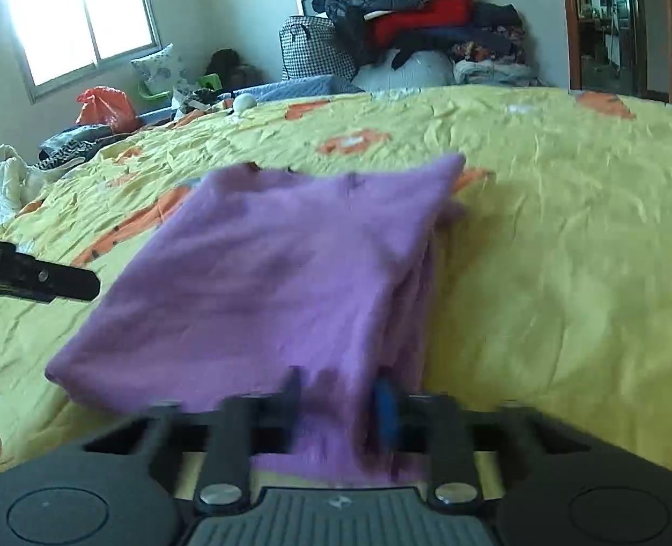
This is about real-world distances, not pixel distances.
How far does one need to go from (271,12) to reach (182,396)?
312.8 centimetres

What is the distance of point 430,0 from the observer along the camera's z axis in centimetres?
161.3

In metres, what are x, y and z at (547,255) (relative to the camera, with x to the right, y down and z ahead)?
(0.136, -0.012, 0.233)

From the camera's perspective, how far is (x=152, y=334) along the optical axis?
0.653 feet

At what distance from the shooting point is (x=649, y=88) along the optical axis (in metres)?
2.624

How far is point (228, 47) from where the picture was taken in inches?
112.48

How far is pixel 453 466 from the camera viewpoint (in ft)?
0.205

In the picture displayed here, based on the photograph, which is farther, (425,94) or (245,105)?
(245,105)

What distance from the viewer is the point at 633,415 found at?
0.427ft

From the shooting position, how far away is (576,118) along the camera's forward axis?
459 millimetres

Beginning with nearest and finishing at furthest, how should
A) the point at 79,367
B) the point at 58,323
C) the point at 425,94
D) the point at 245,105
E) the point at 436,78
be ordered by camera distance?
the point at 79,367, the point at 58,323, the point at 425,94, the point at 245,105, the point at 436,78

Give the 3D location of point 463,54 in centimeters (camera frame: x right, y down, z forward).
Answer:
(65.0, -112.6, 176.4)

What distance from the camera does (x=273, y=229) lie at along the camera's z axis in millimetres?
250

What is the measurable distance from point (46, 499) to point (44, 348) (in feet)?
1.013

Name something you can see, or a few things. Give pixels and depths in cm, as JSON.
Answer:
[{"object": "yellow bedspread", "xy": [560, 256], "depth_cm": 22.9}, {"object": "purple garment", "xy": [270, 277], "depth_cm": 21.7}]

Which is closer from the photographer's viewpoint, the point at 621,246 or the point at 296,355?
the point at 296,355

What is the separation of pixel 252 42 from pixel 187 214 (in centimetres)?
308.1

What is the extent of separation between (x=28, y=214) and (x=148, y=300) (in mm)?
707
